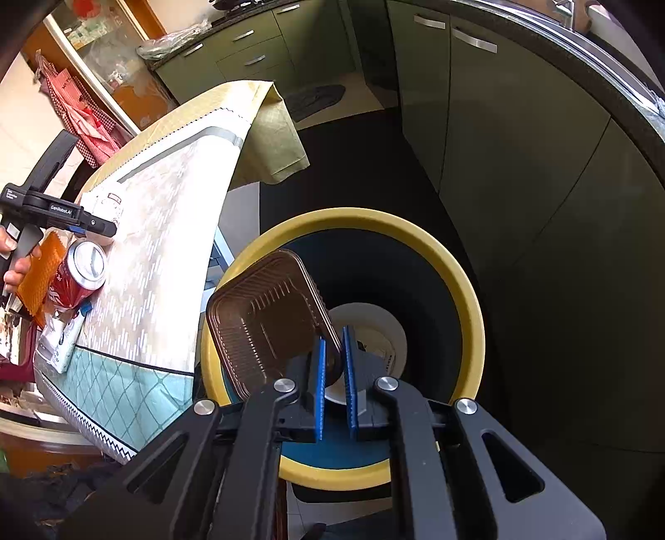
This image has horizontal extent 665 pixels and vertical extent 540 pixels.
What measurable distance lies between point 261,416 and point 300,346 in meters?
0.06

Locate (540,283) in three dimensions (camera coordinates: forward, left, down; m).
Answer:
(0.376, -0.411, 0.017)

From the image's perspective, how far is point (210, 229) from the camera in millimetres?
224

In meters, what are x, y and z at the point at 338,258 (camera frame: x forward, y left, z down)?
(0.260, -0.007, -0.016)

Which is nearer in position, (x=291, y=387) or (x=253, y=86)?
(x=291, y=387)

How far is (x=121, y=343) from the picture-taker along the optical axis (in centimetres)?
18.1

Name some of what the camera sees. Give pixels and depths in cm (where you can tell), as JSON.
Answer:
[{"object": "yellow-rimmed bin", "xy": [469, 299], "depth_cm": 17.0}, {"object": "soda can", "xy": [78, 274]}, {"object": "brown plastic tray", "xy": [265, 328], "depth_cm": 13.1}, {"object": "white packet", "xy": [62, 344]}, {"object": "orange packet", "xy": [39, 274]}]

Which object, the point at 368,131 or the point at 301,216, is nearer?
the point at 301,216

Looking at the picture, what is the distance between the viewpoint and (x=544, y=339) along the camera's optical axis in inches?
14.97

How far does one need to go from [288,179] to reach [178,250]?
1051 millimetres

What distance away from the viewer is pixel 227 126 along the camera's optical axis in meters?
0.28

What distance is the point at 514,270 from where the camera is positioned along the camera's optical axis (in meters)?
0.48

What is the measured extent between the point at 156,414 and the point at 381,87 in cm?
148.2

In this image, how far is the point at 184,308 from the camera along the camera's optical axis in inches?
7.18

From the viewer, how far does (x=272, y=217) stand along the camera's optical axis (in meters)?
1.07

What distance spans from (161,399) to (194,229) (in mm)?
153

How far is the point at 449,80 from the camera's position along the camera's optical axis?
0.44m

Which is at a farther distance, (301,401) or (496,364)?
(496,364)
